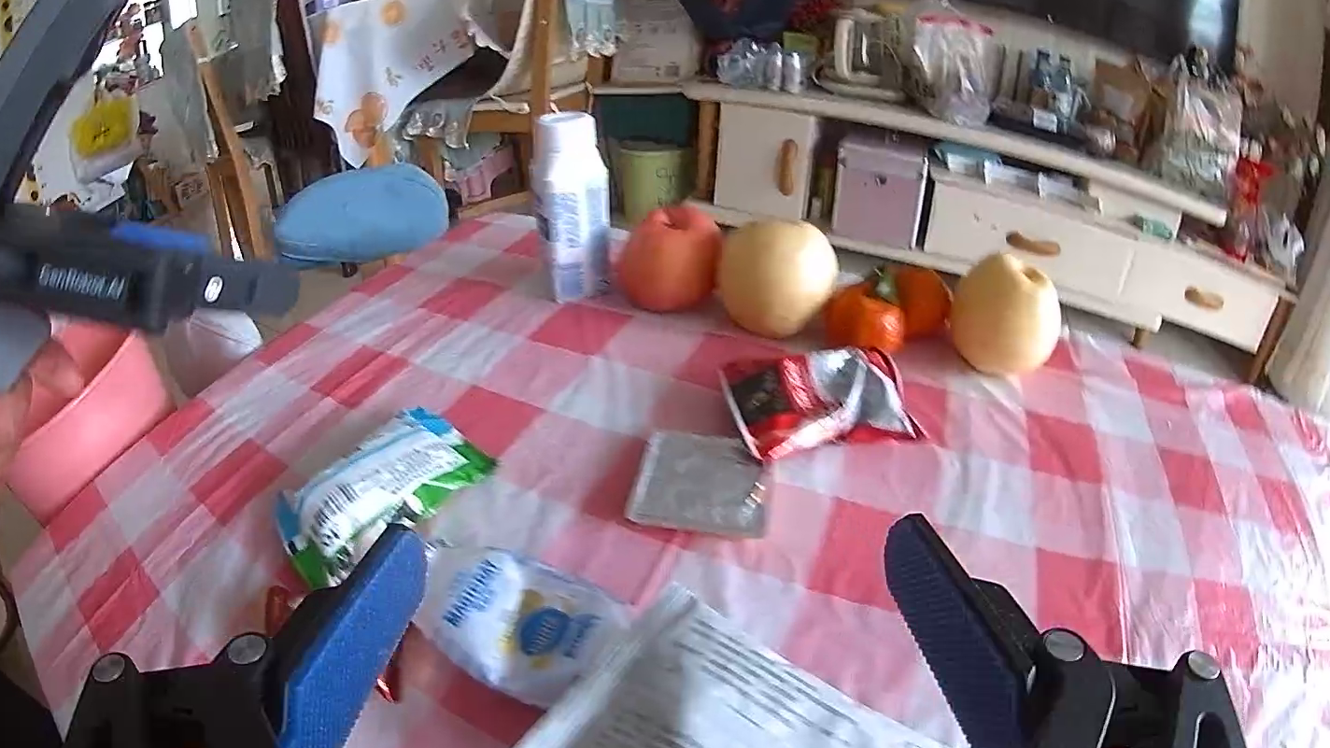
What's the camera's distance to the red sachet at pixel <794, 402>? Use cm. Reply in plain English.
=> Along the camera's viewing axis, the red sachet at pixel <794, 402> is 29.4 cm out.
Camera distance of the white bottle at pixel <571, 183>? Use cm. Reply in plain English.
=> The range from the camera to the white bottle at pixel <571, 183> is 37.6 cm.
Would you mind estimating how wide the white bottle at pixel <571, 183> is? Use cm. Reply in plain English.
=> The white bottle at pixel <571, 183> has a width of 5.2 cm.
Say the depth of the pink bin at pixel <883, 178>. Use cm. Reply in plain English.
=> In camera coordinates, the pink bin at pixel <883, 178> has a depth of 121.8 cm.
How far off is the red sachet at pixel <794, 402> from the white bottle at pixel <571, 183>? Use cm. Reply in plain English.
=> The estimated distance from the red sachet at pixel <794, 402> to the white bottle at pixel <571, 183> is 21.1 cm.
